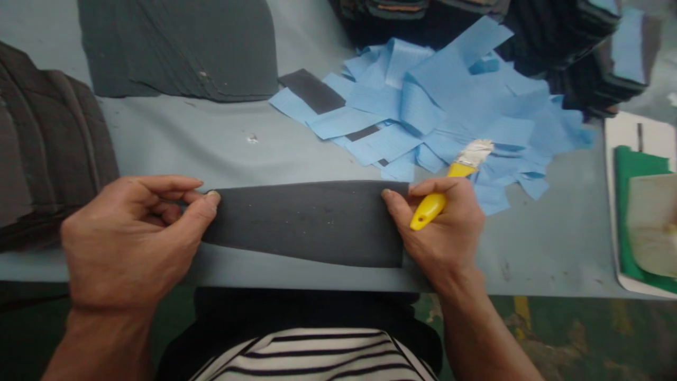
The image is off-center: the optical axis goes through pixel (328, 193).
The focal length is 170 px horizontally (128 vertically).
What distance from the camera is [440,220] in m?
0.16

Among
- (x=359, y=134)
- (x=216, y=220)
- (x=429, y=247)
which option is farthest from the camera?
(x=359, y=134)

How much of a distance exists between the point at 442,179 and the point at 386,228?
9.3 cm

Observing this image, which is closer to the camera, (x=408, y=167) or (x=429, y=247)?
(x=429, y=247)

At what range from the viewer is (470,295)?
153mm

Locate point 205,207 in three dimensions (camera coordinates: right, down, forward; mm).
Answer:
(-112, 17, 153)

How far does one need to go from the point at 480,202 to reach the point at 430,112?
17.9 cm

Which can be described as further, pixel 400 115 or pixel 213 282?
pixel 400 115

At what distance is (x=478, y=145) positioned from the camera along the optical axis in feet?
0.62

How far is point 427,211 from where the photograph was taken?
162 millimetres

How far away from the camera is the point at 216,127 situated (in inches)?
7.90

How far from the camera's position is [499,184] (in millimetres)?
242

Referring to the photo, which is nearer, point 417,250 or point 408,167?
point 417,250

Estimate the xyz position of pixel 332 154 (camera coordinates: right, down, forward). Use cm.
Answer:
(0.6, -6.7, 21.7)

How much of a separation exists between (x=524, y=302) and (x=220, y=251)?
1.99 metres

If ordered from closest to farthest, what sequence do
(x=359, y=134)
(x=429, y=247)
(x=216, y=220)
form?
(x=429, y=247) → (x=216, y=220) → (x=359, y=134)

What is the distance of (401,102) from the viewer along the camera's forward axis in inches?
9.17

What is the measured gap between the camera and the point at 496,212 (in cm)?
24.2

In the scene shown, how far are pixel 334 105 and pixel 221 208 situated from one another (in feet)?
0.73

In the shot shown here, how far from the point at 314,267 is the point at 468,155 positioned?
236mm

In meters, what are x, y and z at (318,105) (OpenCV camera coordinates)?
(-0.012, -0.156, 0.225)

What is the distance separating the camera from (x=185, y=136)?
0.19 metres

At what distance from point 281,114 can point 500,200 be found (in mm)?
344
